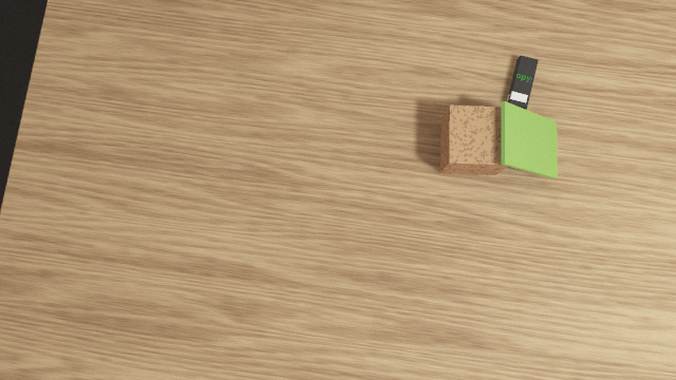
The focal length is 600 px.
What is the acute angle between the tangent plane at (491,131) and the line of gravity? 90°
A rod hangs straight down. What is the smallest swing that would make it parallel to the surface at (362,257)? 90°
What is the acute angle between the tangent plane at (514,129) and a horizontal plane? 42°
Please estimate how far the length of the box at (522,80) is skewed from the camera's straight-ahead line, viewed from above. 19°
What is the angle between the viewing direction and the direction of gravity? 9°
